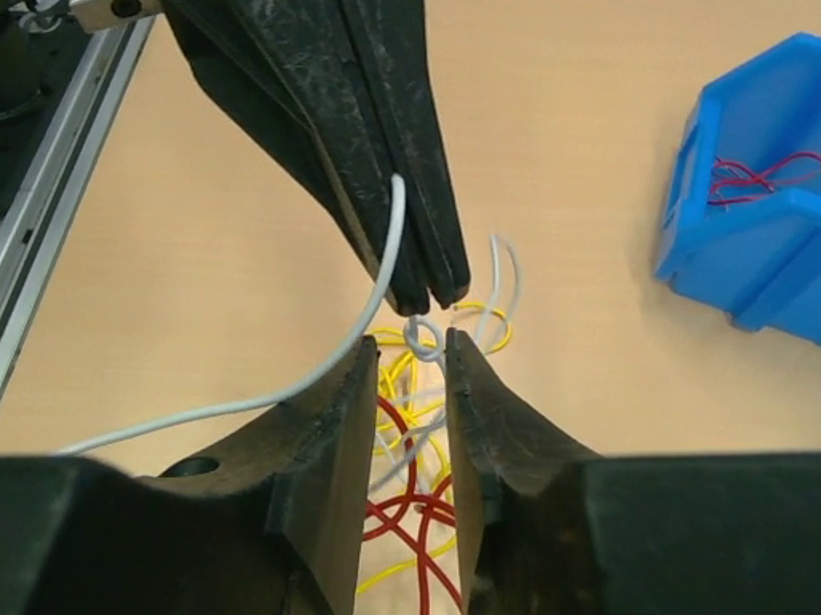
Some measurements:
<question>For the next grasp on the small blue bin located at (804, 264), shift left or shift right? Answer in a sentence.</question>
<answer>Relative to the end effector, the small blue bin located at (804, 264) falls on the right.</answer>
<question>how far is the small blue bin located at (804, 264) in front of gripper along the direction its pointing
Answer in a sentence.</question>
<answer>The forward offset of the small blue bin located at (804, 264) from the gripper's fingertips along the tool axis is 5.0 inches.</answer>
